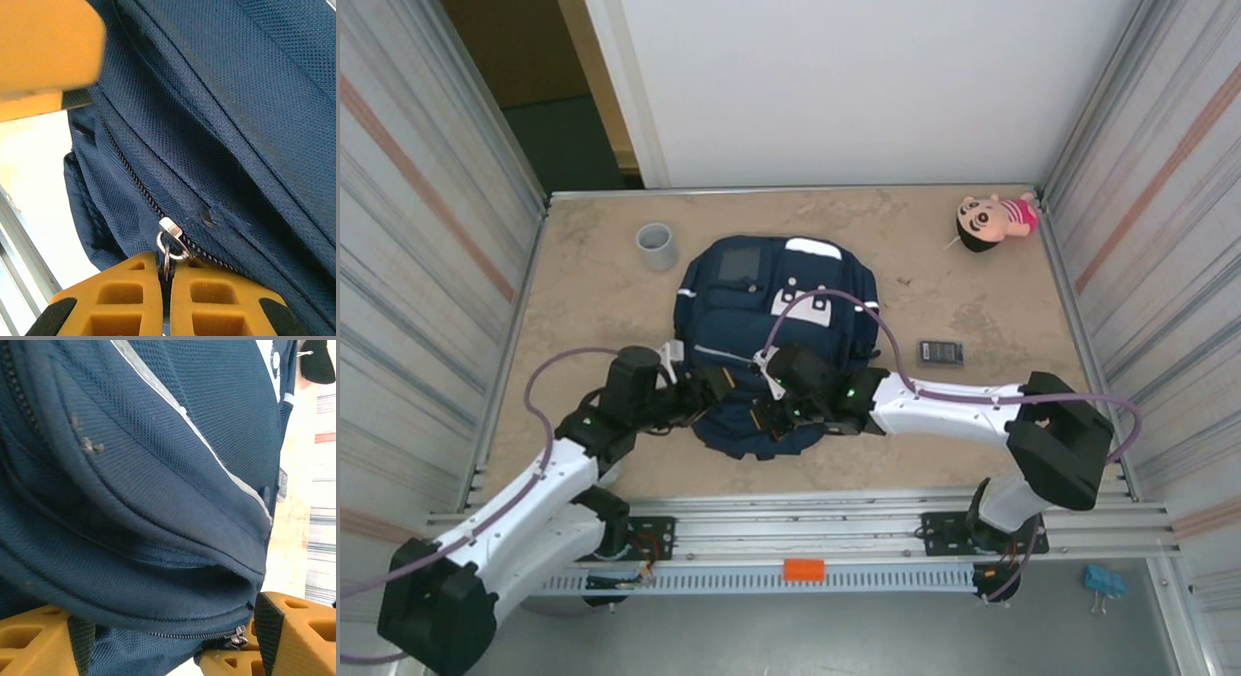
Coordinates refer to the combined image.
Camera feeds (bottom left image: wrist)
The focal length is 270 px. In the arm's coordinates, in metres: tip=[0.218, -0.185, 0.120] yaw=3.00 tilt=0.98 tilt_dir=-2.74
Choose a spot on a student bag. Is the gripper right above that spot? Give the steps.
Student bag: pixel (145, 480)
Going straight down, the gripper lands at: (172, 605)
Gap right in the picture ≈ -0.019 m
Gap up in the picture ≈ 0.041 m
Picture right, in the arm's axes = (cos(yaw), sin(yaw)) = (cos(3.00), sin(3.00)) = (-0.990, 0.141)
Picture up, in the arm's axes = (-sin(yaw), cos(yaw)) = (-0.141, -0.990)
Move = gap right * picture right + gap up * picture up = -0.019 * (-0.990, 0.141) + 0.041 * (-0.141, -0.990) = (0.013, -0.043) m
New position = tip + move = (0.218, -0.185) + (0.013, -0.043) = (0.231, -0.228) m
Length of the move = sqrt(0.013^2 + (-0.043)^2) = 0.045 m
Lined up (within 0.02 m)? 0.045 >= 0.02, so no
